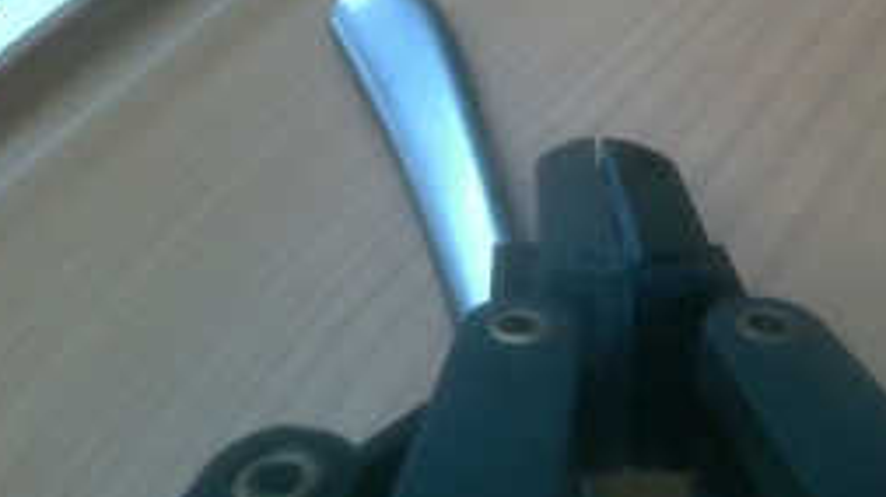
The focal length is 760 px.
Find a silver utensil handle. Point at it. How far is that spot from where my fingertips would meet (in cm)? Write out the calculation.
Where the fingertips would meet: at (590, 208), depth ≈ 11.4 cm
Silver utensil handle: at (386, 26), depth ≈ 12.7 cm
Forward = object depth - fingertip depth = 12.7 - 11.4 = 1.3 cm
Right of the fingertips ≈ -3.3 cm
Down from the fingertips ≈ -2.9 cm
Straight-line distance = sqrt(forward^2 + right^2 + down^2) = sqrt(1.3^2 + (-3.3)^2 + (-2.9)^2) = 4.6 cm
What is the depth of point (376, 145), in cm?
12.3
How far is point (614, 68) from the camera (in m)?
0.13
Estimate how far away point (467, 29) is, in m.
0.13
